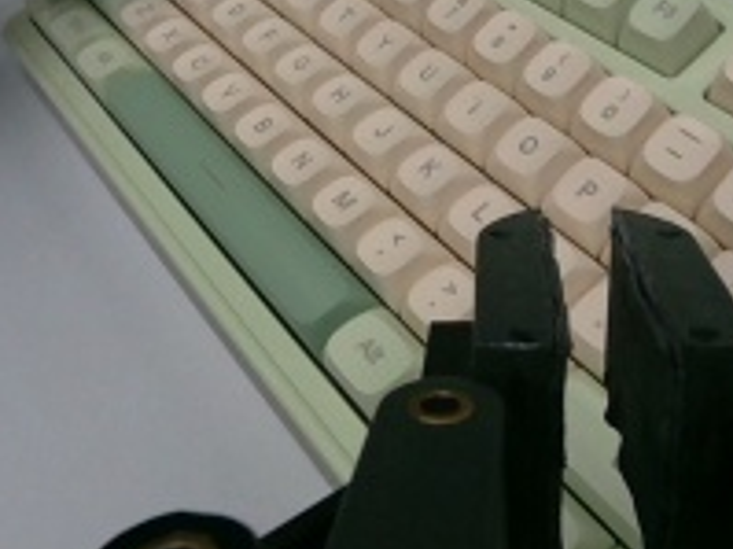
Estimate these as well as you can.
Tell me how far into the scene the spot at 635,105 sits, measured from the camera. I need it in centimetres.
16.7 cm.
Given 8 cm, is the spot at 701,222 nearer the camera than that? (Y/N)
N.
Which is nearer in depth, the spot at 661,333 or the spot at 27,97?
The spot at 661,333.
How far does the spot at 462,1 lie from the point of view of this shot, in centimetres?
20.4 cm.
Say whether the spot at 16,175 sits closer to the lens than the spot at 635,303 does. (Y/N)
N.
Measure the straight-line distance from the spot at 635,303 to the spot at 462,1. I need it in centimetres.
14.2 cm.
